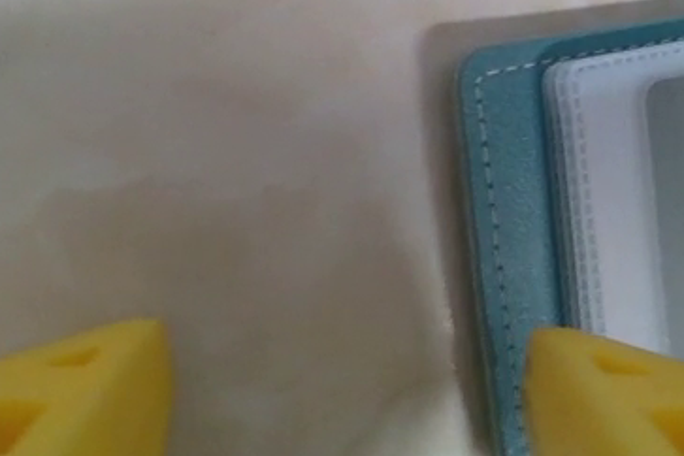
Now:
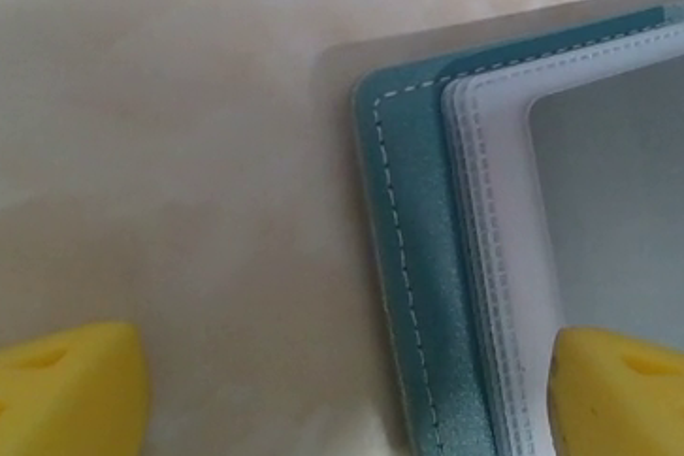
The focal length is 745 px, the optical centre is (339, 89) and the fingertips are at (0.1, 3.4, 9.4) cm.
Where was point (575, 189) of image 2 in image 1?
[678, 182]
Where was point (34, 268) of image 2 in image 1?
[140, 246]
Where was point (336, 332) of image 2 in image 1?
[425, 319]
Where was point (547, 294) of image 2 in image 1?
[645, 288]
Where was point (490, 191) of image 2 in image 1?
[587, 177]
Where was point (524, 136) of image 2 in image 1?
[624, 124]
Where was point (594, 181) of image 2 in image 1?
out of view
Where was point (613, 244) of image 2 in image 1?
out of view
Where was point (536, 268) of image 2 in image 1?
[631, 259]
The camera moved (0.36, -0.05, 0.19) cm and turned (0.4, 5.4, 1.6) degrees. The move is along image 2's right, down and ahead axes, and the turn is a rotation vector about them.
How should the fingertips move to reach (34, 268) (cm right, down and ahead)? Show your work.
In image 1: (140, 246)
Lens distortion: small
With the camera's turn undone = (140, 246) rotated by (-0.4, -5.4, -1.6) degrees = (67, 263)
Disparity in x = 67 - 34 = 33 px
Pixels from centre = 67 - 339 = -272 px
Depth = (focal length * move right - pixels from centre * move ahead) / disparity = (745 * 0.36 - (-272) * 0.19) / 33 = (268.2 - (-51.68)) / 33 = 319.88 / 33 = 9.7 cm
Right of the camera = (x - centre x) * depth / focal length = (34 - 339) * 9.7 / 745 = -4.0 cm
Down from the camera = (y - centre y) * depth / focal length = (268 - 89) * 9.7 / 745 = 2.3 cm
From the fingertips = (right, down, depth) - fingertips = (-4.0, 2.3, 9.7) - (0.1, 3.4, 9.4) = (-4.1, -1.1, 0.3) cm
Between the fingers? maybe
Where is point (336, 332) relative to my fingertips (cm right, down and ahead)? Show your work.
In image 1: (425, 319)
Lens distortion: small
With the camera's turn undone = (425, 319) rotated by (-0.4, -5.4, -1.6) degrees = (361, 322)
Disparity in x = 361 - 336 = 25 px
Pixels from centre = 361 - 339 = 22 px
Depth = (focal length * move right - pixels from centre * move ahead) / disparity = (745 * 0.36 - 22 * 0.19) / 25 = (268.2 - 4.18) / 25 = 264.02 / 25 = 10.6 cm
Right of the camera = (x - centre x) * depth / focal length = (336 - 339) * 10.6 / 745 = 0.0 cm
Down from the camera = (y - centre y) * depth / focal length = (332 - 89) * 10.6 / 745 = 3.5 cm
From the fingertips = (right, down, depth) - fingertips = (0.0, 3.5, 10.6) - (0.1, 3.4, 9.4) = (-0.1, 0.1, 1.2) cm
Between the fingers? maybe
